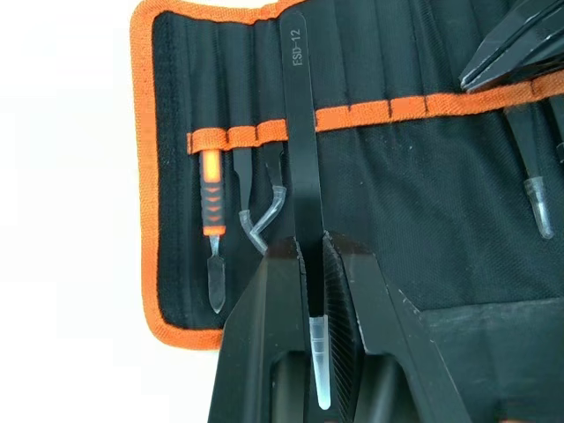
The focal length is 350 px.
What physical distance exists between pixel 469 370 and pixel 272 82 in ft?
0.51

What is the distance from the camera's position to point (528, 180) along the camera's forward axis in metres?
0.15

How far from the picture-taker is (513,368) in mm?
142

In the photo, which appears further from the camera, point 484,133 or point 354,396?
point 484,133

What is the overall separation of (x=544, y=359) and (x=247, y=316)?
0.14 metres

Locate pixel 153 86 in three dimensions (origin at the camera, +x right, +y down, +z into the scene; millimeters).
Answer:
(-63, -61, 170)

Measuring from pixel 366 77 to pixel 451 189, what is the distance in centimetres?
6.3

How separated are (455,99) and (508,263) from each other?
7.5 centimetres

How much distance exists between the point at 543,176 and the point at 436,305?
72 mm

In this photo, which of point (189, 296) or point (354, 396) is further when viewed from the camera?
point (189, 296)

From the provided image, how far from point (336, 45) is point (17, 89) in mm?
172

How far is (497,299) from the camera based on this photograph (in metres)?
0.14

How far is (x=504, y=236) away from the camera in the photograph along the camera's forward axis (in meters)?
0.15

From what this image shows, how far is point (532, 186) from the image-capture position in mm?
147

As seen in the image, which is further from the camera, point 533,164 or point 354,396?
point 533,164

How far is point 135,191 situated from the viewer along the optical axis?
16.2 centimetres

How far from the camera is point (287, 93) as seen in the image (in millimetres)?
109

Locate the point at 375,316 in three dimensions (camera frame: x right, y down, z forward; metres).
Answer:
(0.017, 0.019, 0.063)

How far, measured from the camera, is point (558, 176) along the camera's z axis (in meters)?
0.15

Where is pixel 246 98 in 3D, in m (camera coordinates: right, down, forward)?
(-0.017, -0.054, 0.166)

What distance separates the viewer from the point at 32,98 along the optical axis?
0.602 ft
